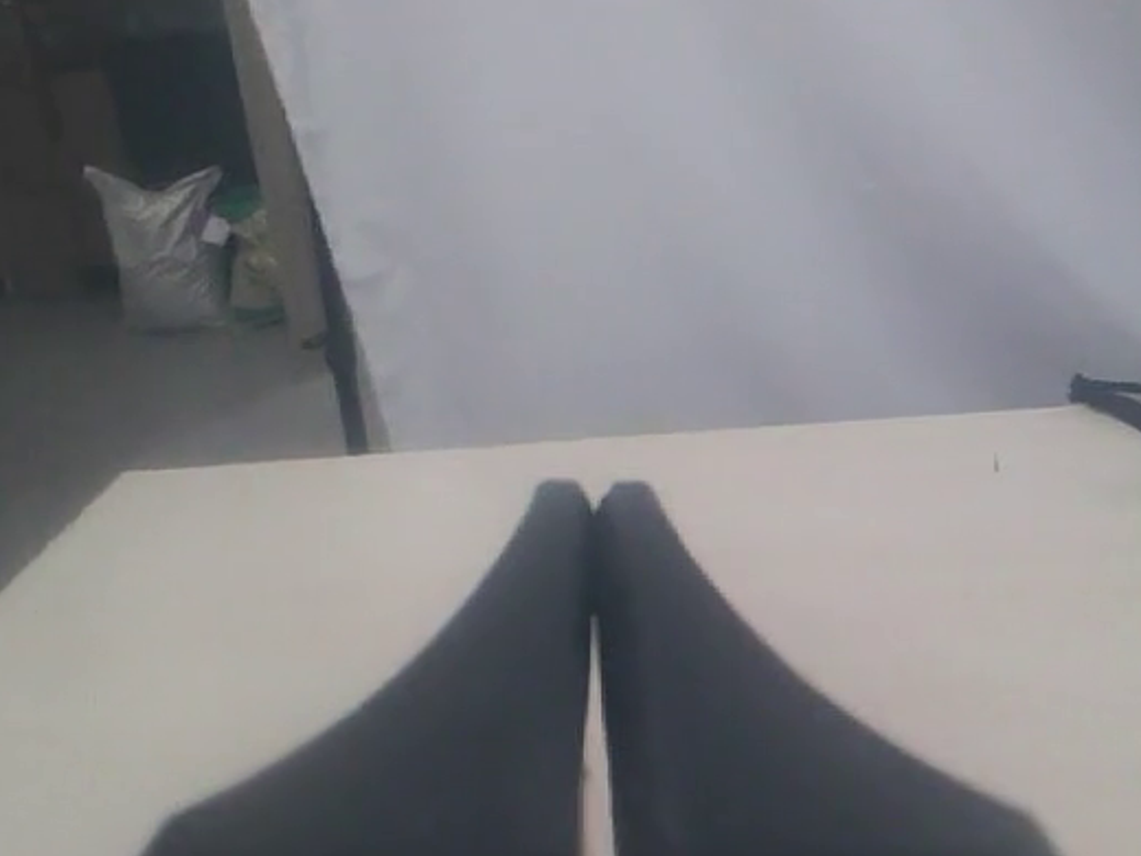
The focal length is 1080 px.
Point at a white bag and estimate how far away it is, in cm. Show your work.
Pixel: (172, 273)
Opposite edges: (153, 192), (157, 330)
Size in the image = sqrt((157 - 153)^2 + (330 - 192)^2) = 138 px
Physical size ≈ 28.4 cm
Distance from the camera = focal length * physical size / size in the image = 1080 * 28.4 / 138 = 222.3 cm
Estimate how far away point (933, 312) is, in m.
0.767
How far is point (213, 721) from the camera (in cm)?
48.0
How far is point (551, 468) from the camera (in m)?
0.670
